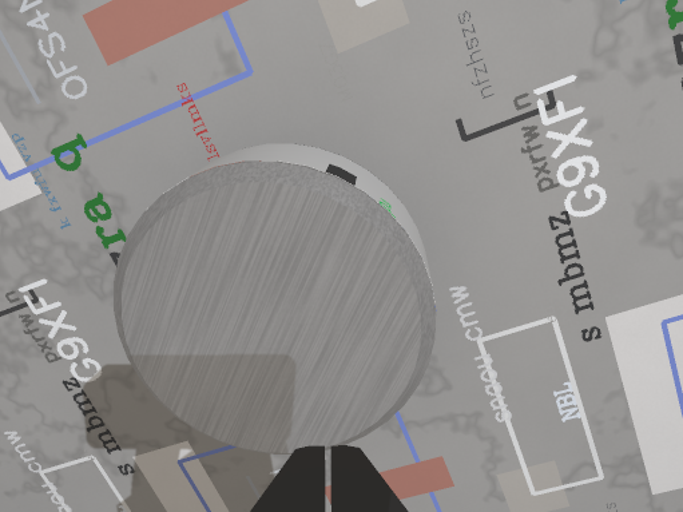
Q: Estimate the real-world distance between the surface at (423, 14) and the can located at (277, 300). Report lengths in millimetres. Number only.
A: 83
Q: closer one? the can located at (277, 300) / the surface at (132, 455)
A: can located at (277, 300)
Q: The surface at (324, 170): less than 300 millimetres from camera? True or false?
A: true
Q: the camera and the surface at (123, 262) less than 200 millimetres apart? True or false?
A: true
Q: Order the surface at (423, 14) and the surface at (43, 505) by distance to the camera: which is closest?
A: surface at (423, 14)
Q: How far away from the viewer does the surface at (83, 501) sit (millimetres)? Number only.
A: 211
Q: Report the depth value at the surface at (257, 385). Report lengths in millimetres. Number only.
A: 145
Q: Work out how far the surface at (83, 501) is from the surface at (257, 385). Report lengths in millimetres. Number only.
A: 119
